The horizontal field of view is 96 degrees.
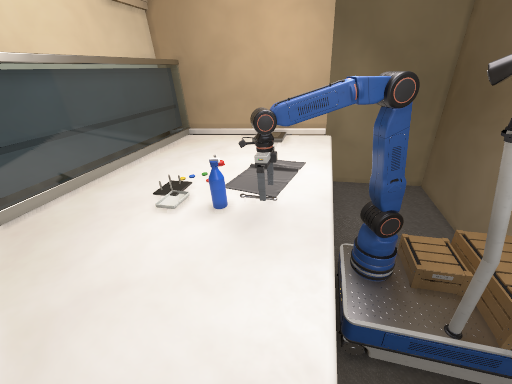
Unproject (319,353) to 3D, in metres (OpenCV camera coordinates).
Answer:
(0.130, 0.330, 0.475)

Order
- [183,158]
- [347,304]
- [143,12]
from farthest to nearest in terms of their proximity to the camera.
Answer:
[143,12] → [183,158] → [347,304]

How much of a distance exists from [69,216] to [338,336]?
1.433 metres

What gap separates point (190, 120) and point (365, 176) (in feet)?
6.744

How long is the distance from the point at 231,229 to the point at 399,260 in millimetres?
1024

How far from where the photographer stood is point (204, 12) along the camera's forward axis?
1.863 metres

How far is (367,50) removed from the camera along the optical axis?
2.188 m

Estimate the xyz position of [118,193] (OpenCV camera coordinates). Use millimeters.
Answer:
(-719, 8, 1216)

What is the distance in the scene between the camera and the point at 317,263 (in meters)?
0.694

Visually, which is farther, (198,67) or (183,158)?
(198,67)

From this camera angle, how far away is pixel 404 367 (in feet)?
3.536

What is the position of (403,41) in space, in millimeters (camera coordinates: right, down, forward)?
(1325, -1352, 2089)

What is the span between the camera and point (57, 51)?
1.366m

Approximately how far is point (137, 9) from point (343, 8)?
177.6 cm

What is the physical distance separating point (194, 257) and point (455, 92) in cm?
258.0

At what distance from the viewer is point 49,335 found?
54.7 centimetres

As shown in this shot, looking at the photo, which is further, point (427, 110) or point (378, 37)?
point (427, 110)

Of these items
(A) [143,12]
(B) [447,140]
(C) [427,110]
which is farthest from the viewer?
(C) [427,110]

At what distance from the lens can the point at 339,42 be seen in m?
2.217

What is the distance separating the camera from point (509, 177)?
63.1 cm

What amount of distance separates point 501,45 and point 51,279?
105.63 inches

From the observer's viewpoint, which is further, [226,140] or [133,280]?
[226,140]

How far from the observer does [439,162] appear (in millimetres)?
2234
